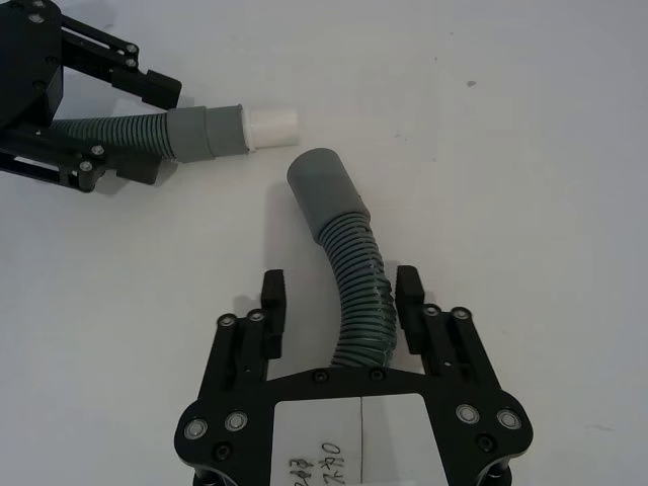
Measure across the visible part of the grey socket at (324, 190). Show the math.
True size ≈ 2.4 cm
Endpoints: (299, 203), (350, 177)
Size in pixels = √((350 − 299)² + (203 − 177)²) = 57 px
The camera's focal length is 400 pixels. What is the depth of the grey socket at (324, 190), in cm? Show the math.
Depth = focal length × true size ÷ size in pixels = 400 × 2.4 ÷ 57 = 16.8 cm
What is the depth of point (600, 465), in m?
0.143
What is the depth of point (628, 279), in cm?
16.9
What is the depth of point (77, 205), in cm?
20.1
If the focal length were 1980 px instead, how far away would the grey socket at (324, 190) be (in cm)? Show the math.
Depth = focal length × true size ÷ size in pixels = 1980 × 2.4 ÷ 57 = 83.4 cm
